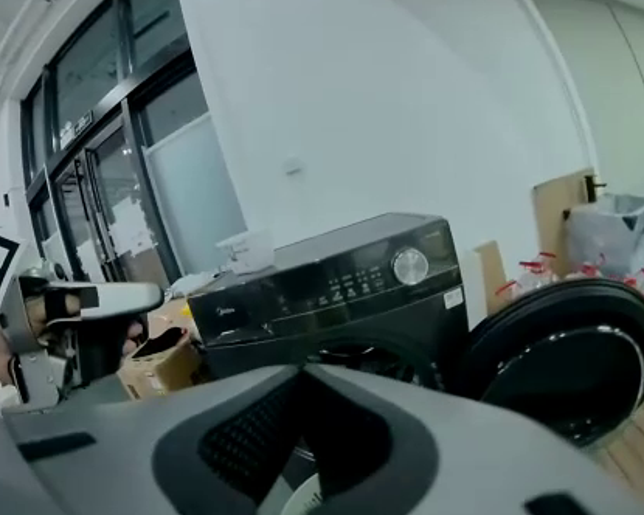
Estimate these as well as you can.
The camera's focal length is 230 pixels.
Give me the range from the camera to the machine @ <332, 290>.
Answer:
43.2 centimeters
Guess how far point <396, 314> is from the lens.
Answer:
43.5 centimeters
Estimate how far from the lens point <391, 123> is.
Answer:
111.1 centimeters
